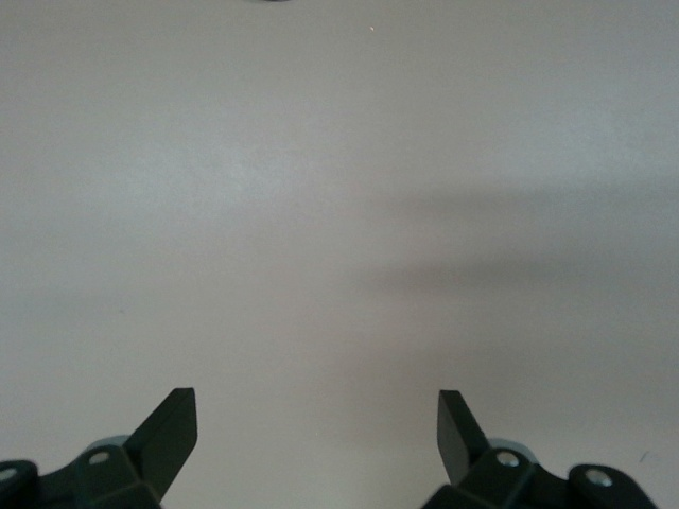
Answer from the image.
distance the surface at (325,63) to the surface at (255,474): 57 cm.
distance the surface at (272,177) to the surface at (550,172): 34 cm.
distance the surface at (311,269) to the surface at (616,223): 39 cm.
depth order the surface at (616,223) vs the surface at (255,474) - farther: The surface at (255,474).
